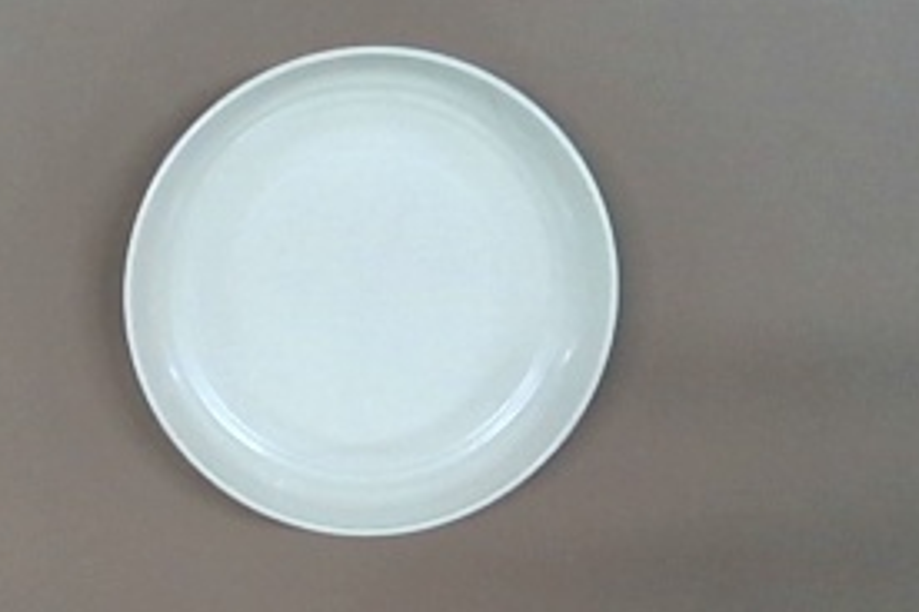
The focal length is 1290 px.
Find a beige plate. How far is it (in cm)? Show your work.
Location: (367, 291)
Edges: (121, 292), (620, 292)
Apparent span = 620 - 121 = 499 px
Real span ≈ 19.9 cm
Distance = focal length · real span / apparent span = 1290 · 19.9 / 499 = 51.4 cm
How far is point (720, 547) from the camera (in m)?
0.572
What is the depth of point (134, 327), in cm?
51.8
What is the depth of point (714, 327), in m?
0.543
